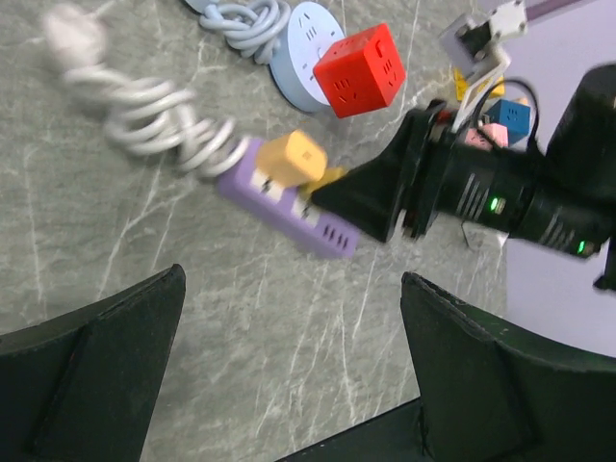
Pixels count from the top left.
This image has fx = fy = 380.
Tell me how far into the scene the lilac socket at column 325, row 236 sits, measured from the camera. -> 36.9 centimetres
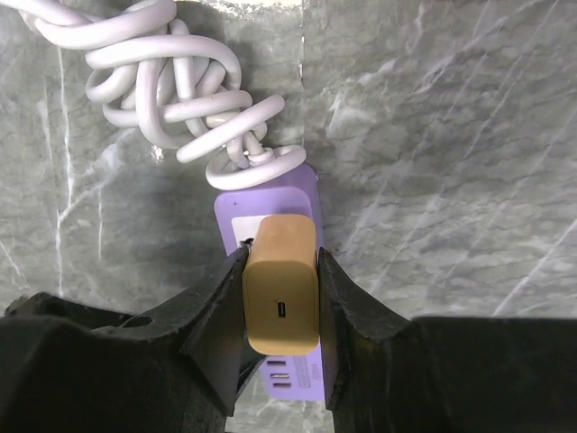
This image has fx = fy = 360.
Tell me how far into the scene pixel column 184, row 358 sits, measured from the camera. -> 7.2 centimetres
